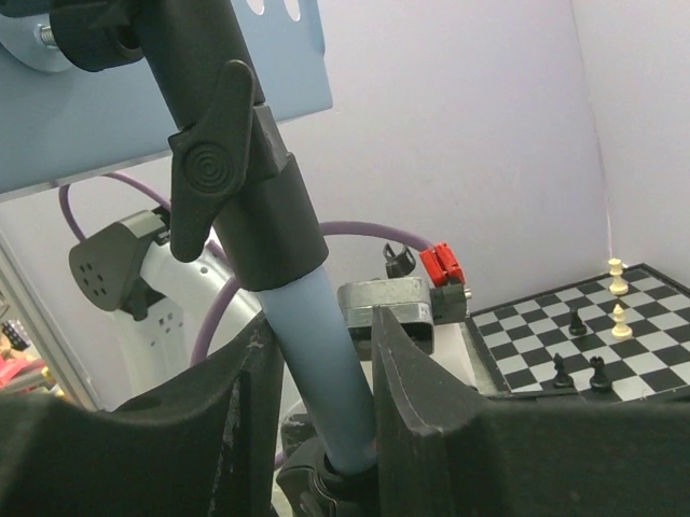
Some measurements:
Which is farther away in this picture, the point at (298, 134) or the point at (156, 308)?
a. the point at (156, 308) b. the point at (298, 134)

b.

From where this photo was taken, how far away is the point at (314, 322)?
a. 11.7 centimetres b. 25.0 centimetres

a.

What's the depth of the point at (568, 289) in this frame?
a. 304.7 centimetres b. 148.9 centimetres c. 72.8 centimetres d. 623.6 centimetres

c.

How far back from the lens is the point at (438, 302)?
a. 40.0 centimetres b. 11.6 centimetres c. 6.2 centimetres d. 21.5 centimetres

d.

I'd like to know the distance between the point at (595, 256) and the point at (156, 308).
a. 80.3 centimetres b. 168.1 centimetres

a.

What's the distance from my viewpoint to the point at (595, 256)?
a. 89.2 centimetres b. 150.1 centimetres c. 53.0 centimetres

a.

